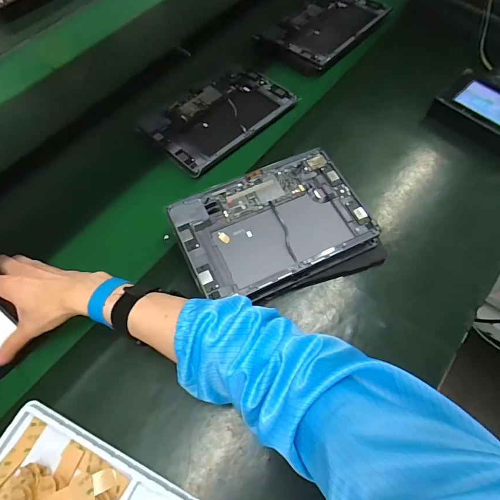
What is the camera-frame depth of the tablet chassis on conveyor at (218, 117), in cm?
65.5
